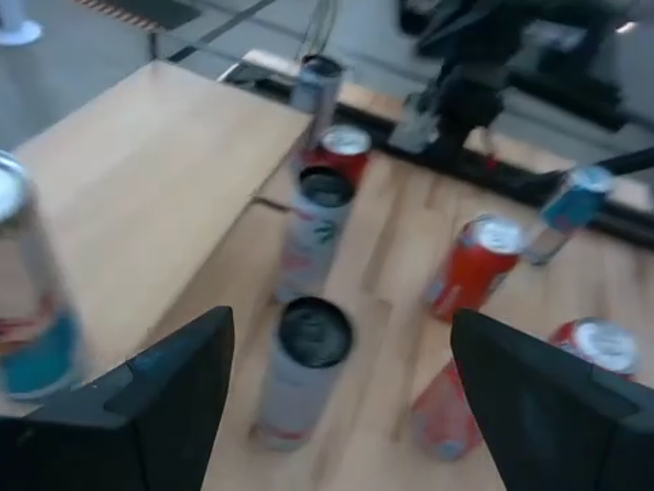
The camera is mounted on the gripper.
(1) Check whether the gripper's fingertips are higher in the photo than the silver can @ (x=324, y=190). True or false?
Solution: False.
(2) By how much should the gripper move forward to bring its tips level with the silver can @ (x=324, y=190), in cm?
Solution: The silver can @ (x=324, y=190) lies ahead of the gripper tips, along the gripper axis, by 28.4 cm.
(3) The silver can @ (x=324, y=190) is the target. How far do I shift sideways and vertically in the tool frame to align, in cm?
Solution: To center the silver can @ (x=324, y=190) on the tool axis, the gripper moves 0.7 cm to the right and 2.8 cm down.
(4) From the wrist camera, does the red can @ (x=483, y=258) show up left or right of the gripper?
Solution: The side of the gripper that the red can @ (x=483, y=258) is on is the right.
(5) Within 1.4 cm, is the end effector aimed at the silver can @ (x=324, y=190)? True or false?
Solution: false
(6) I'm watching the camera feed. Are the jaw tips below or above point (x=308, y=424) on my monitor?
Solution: In the 2D image, the jaw tips are above point (x=308, y=424).
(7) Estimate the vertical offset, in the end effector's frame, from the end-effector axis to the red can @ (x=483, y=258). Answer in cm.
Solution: The gripper's vertical error to the red can @ (x=483, y=258), expressed in its own frame, is 9.8 cm down.
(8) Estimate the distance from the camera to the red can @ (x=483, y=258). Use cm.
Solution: Measured from the camera, the red can @ (x=483, y=258) is 42.7 cm away.
